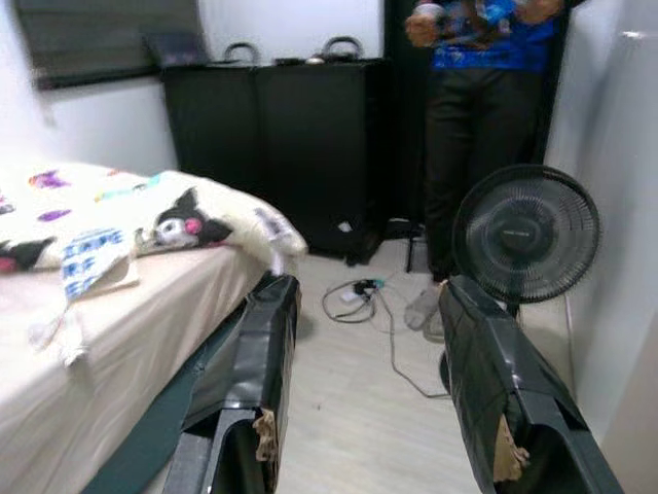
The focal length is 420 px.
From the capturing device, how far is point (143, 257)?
40.50 inches

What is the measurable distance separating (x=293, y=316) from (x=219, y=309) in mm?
1026

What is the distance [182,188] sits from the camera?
43.91 inches

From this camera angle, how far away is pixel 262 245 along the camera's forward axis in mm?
1100

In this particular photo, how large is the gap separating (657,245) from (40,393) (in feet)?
3.536

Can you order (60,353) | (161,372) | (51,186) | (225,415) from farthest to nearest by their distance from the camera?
(51,186) → (161,372) → (60,353) → (225,415)

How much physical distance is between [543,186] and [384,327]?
71.0cm

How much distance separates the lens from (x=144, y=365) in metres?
0.873

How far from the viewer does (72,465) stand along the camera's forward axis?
747 mm

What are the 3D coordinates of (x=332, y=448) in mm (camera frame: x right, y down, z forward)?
(8, 519, 1043)

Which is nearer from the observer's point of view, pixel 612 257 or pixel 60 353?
pixel 60 353

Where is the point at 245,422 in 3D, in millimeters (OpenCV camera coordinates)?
(-13, 27, 62)

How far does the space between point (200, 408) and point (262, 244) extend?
1045mm

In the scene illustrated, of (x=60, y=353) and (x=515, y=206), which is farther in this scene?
(x=515, y=206)

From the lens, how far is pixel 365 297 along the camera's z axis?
1.606 metres

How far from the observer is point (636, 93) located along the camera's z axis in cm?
100.1

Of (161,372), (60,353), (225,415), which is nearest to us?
(225,415)

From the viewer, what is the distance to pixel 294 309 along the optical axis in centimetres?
9.6

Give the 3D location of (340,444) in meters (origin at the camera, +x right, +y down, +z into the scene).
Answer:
(0.029, 0.514, 1.054)

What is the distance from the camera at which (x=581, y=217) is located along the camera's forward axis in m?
0.948

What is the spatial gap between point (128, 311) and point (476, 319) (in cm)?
89.5

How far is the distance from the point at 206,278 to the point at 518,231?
774 mm

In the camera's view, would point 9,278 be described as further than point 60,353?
Yes
